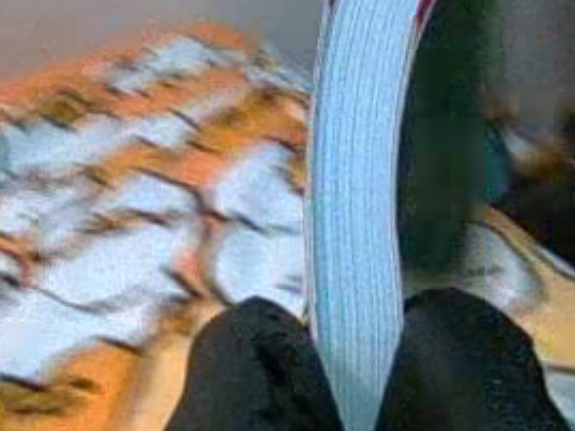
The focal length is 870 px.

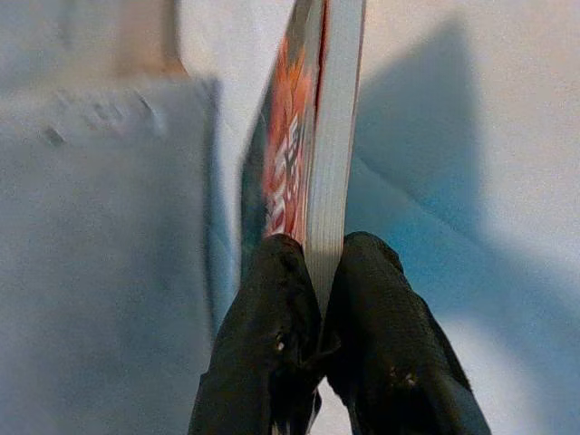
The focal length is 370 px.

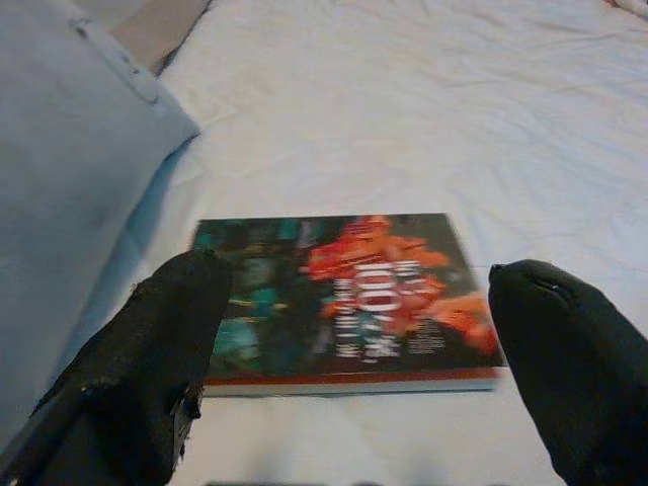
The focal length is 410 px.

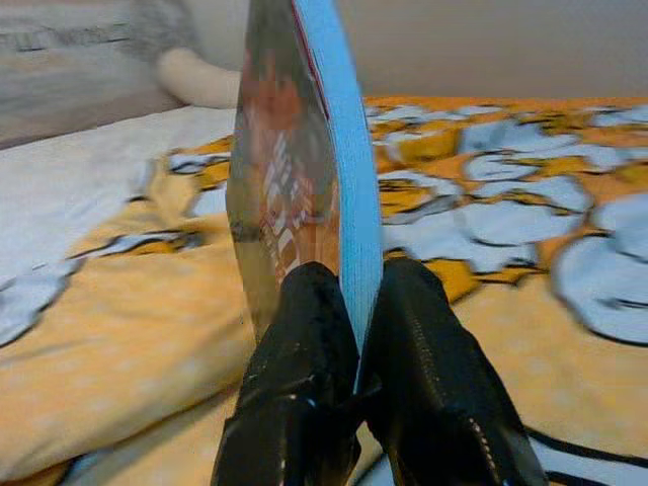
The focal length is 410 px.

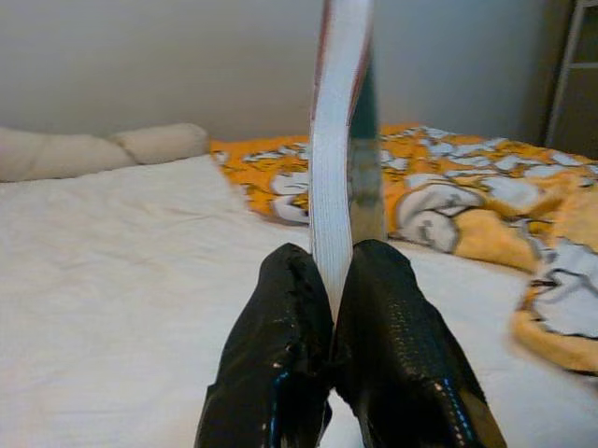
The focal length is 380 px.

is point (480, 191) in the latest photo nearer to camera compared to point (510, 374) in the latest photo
no
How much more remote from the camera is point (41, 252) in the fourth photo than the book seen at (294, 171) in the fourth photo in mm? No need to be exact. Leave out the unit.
428
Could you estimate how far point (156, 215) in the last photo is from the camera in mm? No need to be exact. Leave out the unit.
804
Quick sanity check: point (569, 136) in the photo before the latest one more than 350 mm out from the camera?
yes
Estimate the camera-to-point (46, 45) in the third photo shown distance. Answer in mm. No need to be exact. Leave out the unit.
275
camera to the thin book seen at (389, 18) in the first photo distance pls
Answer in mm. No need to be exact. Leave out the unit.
84
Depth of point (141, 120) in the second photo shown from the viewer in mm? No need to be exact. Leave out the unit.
332
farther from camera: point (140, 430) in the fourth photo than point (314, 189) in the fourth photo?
yes
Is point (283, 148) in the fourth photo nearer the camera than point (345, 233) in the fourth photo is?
no
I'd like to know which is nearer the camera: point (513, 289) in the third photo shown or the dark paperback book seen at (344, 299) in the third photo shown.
point (513, 289) in the third photo shown
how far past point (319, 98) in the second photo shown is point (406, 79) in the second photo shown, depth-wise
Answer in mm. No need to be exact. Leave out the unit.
111
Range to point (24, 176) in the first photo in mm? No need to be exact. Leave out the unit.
816
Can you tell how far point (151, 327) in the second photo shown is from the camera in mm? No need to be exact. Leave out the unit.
276
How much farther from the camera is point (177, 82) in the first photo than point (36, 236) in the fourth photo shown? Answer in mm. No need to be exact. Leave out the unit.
366
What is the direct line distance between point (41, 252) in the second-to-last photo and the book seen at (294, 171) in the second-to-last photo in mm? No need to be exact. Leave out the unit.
572
